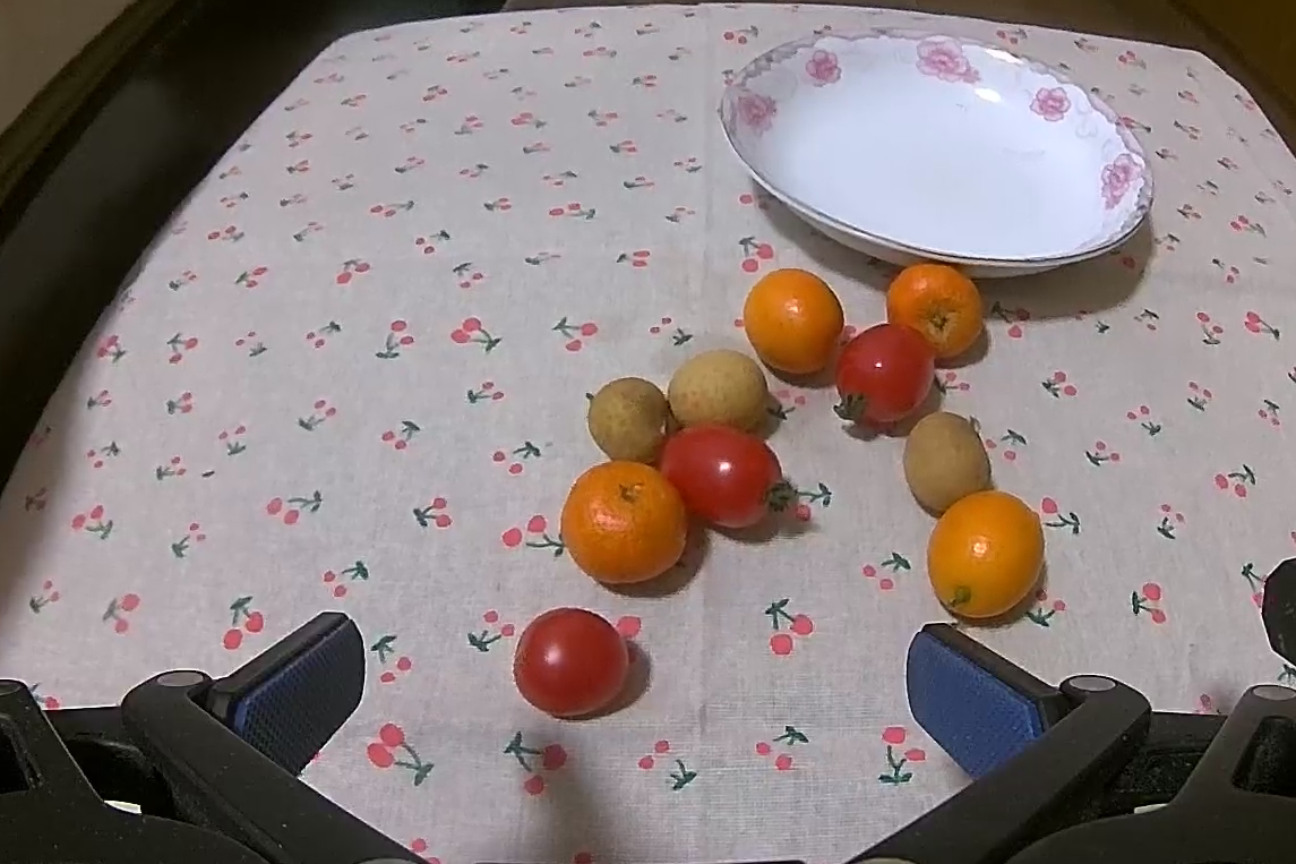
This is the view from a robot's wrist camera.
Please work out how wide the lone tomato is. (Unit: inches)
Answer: 1.1
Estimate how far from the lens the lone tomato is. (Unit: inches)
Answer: 8.0
